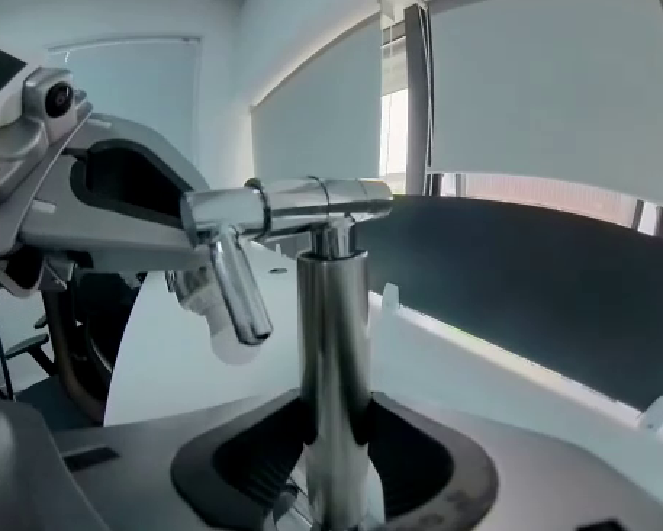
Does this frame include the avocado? nope
